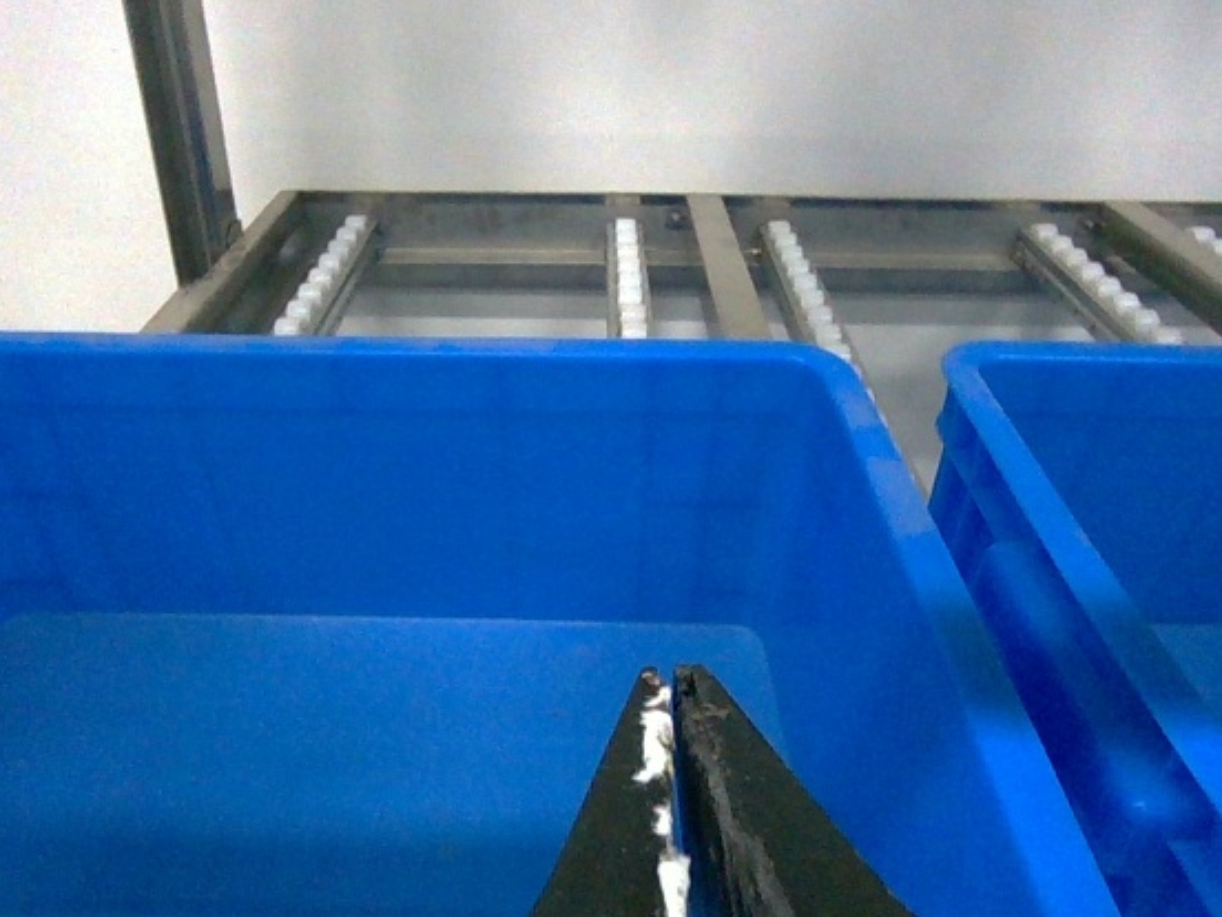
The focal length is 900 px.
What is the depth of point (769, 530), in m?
0.418
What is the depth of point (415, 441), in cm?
39.8
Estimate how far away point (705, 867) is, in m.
0.090
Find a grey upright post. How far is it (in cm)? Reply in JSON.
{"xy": [169, 102], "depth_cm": 76.8}
